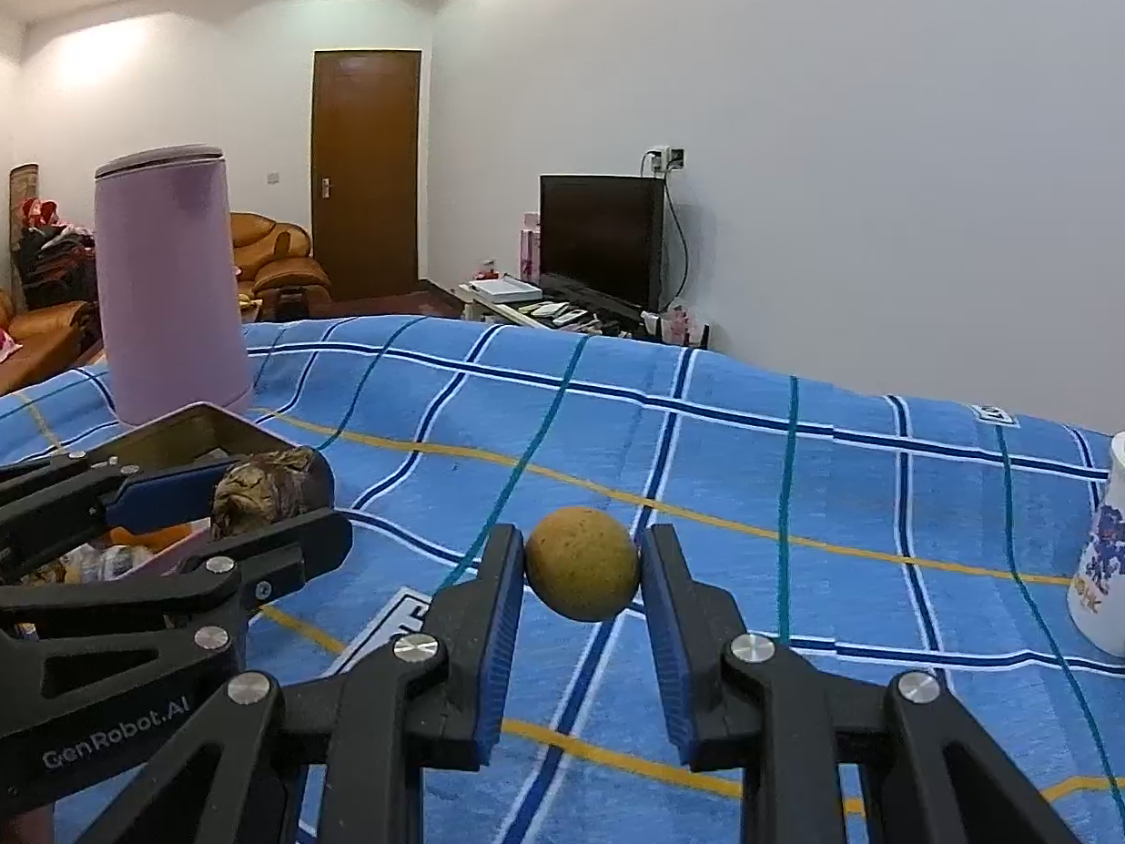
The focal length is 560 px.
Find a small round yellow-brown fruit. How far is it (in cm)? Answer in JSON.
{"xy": [582, 564], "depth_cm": 11.4}
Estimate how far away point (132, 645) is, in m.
0.07
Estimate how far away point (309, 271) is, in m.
3.22
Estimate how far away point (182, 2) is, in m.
2.62
